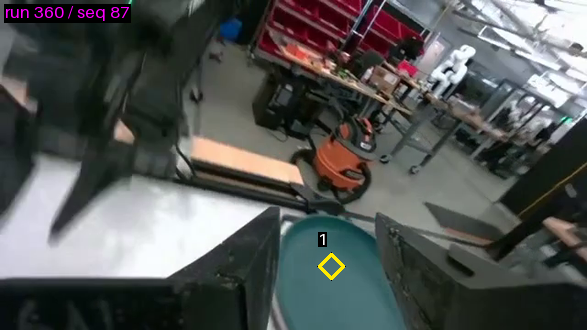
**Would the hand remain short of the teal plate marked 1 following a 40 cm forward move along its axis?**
No

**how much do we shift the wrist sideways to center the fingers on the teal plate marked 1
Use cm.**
Right 3.3 cm

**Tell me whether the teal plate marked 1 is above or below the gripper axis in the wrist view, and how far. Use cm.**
Down 18.0 cm

